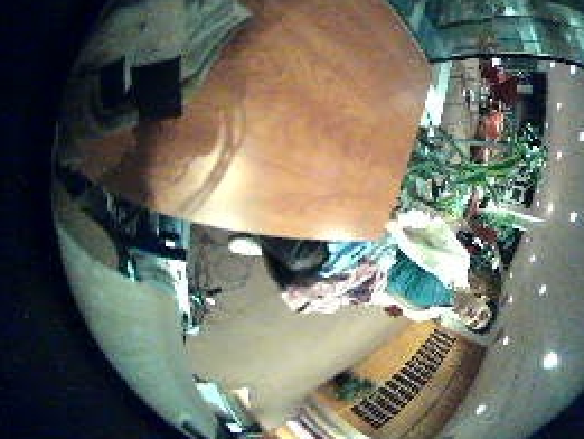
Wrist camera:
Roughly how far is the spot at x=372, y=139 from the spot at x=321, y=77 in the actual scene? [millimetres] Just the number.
178
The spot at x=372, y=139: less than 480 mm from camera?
Yes
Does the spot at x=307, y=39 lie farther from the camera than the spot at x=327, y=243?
No
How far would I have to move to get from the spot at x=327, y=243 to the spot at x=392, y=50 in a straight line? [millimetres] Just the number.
644
